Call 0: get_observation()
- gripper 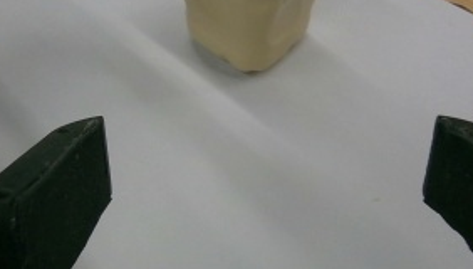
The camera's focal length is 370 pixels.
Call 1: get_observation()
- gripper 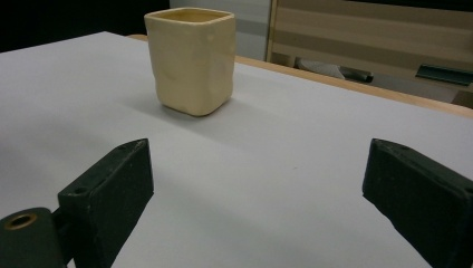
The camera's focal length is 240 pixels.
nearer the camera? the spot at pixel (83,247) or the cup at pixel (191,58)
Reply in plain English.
Measured from the camera, the closer of the spot at pixel (83,247) and the cup at pixel (191,58) is the spot at pixel (83,247).
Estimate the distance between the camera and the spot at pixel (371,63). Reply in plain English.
The camera sees the spot at pixel (371,63) at a depth of 127.6 centimetres.
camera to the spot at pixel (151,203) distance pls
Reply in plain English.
In this image, the depth of the spot at pixel (151,203) is roughly 19.6 centimetres.
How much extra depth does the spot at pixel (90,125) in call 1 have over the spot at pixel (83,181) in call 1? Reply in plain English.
The depth gap between the spot at pixel (83,181) in call 1 and the farther spot at pixel (90,125) in call 1 is 21.9 centimetres.
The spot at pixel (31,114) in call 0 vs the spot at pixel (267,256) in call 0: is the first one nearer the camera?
No.
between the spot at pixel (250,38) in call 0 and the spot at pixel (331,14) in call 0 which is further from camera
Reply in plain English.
Looking at the spot at pixel (250,38) in call 0 and the spot at pixel (331,14) in call 0, the one further back is the spot at pixel (331,14) in call 0.
